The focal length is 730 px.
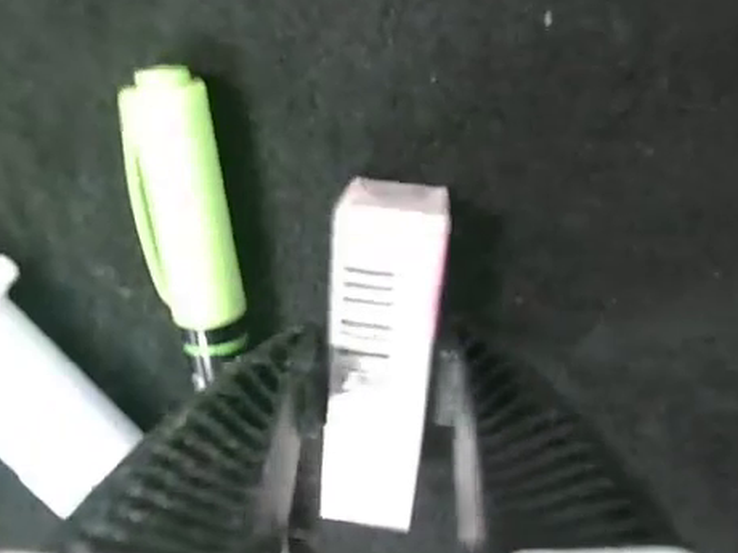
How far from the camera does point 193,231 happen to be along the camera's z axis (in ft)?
0.375

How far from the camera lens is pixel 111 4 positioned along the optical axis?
4.49 inches

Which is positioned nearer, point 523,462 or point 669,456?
point 523,462

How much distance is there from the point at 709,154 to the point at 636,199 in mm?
13

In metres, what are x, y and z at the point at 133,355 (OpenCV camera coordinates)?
(-0.044, 0.015, 0.138)

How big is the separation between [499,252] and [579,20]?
0.128 feet

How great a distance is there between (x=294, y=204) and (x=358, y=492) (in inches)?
2.05

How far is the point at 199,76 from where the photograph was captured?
11.7 centimetres

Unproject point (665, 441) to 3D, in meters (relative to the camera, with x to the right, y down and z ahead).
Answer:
(0.054, 0.030, 0.134)

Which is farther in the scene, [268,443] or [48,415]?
[48,415]

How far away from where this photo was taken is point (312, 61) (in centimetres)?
11.4

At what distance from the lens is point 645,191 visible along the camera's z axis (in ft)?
0.384

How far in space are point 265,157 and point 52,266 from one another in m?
0.045

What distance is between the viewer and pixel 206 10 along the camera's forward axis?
113 mm

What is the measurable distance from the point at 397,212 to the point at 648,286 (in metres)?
0.049

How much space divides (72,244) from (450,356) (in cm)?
6.9

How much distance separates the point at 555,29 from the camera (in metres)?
0.109

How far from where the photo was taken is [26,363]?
129 mm

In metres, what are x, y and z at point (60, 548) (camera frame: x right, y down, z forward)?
(-0.035, 0.031, 0.084)

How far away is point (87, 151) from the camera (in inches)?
4.85
